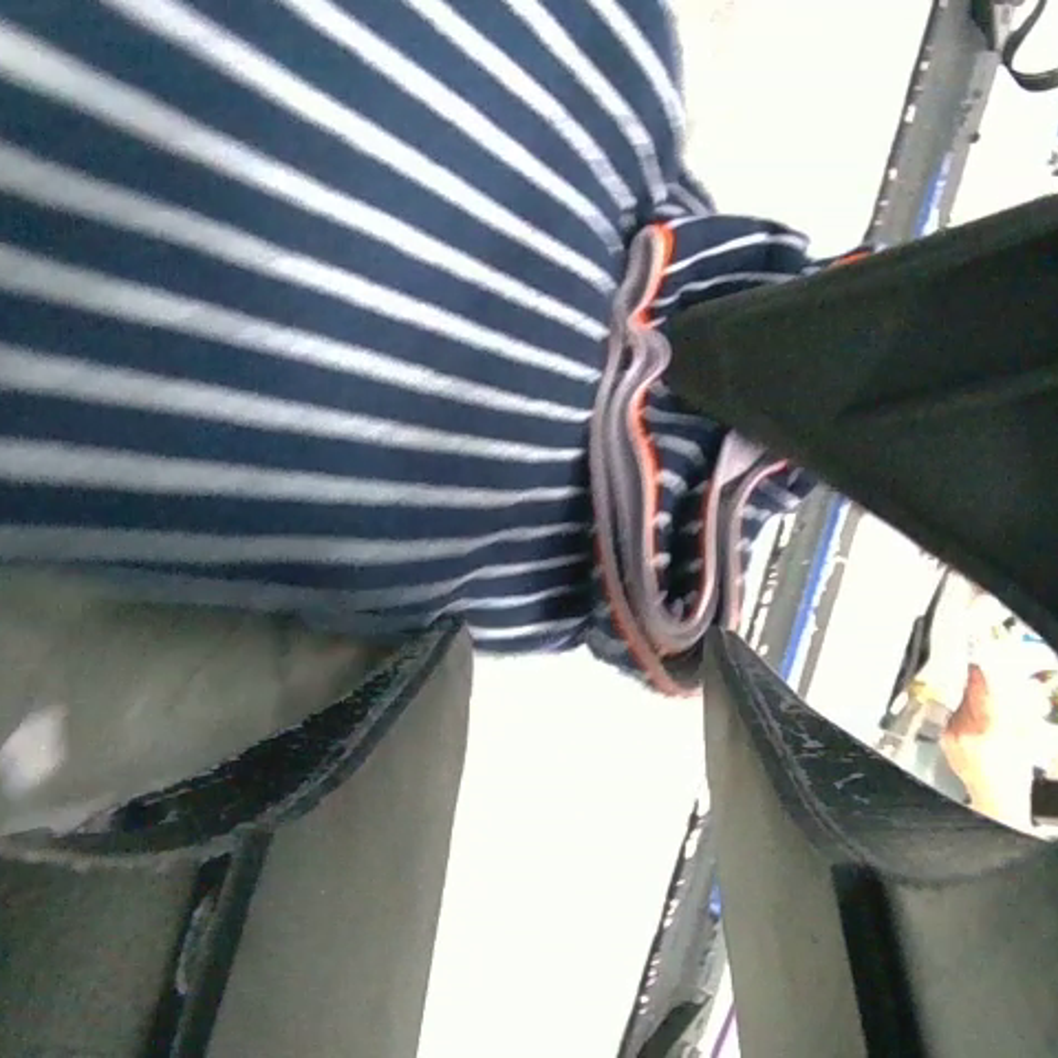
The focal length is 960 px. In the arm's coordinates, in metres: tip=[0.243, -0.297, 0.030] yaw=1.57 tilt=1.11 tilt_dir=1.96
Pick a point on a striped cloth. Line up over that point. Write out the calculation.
Striped cloth: pixel (157, 263)
Spot straight below the gripper: (512, 620)
Offset right in the image ≈ -0.048 m
Offset up in the image ≈ 0.069 m
Image right, in the arm's axes = (cos(yaw), sin(yaw)) = (cos(1.57), sin(1.57)) = (0.001, 1.000)
Image up, in the arm's axes = (-sin(yaw), cos(yaw)) = (-1.000, 0.001)
Move = offset right · image right + offset up · image up = -0.048 · (0.001, 1.000) + 0.069 · (-1.000, 0.001) = (-0.069, -0.048) m
Target = tip + move = (0.243, -0.297) + (-0.069, -0.048) = (0.174, -0.345) m
Length of the move = √((-0.069)² + (-0.048)²) = 0.084 m
Lined up to begin with (within 0.02 m)? 0.084 ≥ 0.02, so no
